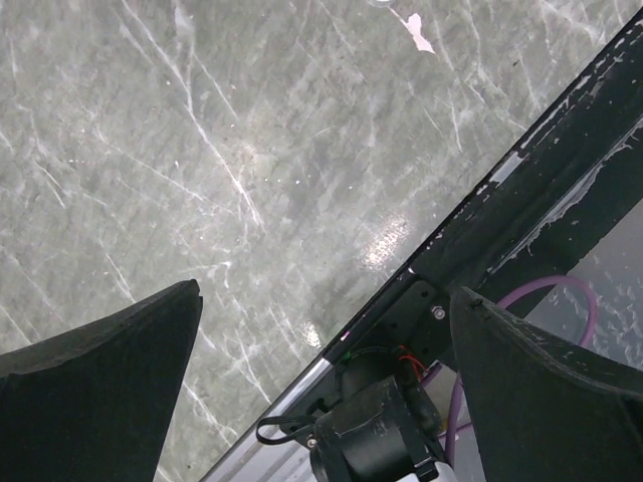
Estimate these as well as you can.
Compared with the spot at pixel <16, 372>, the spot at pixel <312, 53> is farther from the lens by 26.6cm.
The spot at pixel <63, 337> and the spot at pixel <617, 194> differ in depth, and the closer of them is the spot at pixel <63, 337>.
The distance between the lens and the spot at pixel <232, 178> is 36.2cm.
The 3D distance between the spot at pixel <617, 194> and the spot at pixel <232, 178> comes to 33.3cm.
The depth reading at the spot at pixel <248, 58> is 33.9cm.
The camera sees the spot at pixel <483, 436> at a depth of 11.2cm.
